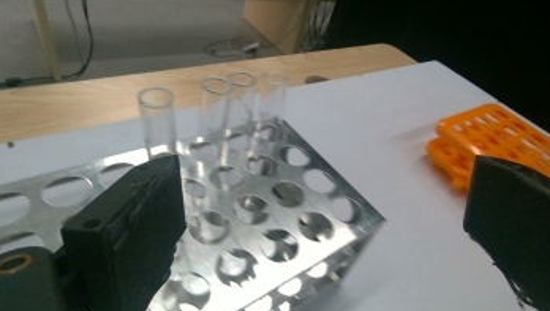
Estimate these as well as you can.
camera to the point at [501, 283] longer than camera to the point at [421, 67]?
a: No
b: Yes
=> a
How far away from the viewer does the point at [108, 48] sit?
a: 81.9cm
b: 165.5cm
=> b
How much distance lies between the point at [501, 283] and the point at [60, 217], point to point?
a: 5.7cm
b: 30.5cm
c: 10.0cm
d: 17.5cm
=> b
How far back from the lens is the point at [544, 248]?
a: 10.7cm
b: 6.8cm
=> b
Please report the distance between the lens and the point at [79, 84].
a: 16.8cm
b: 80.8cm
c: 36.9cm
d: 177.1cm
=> c
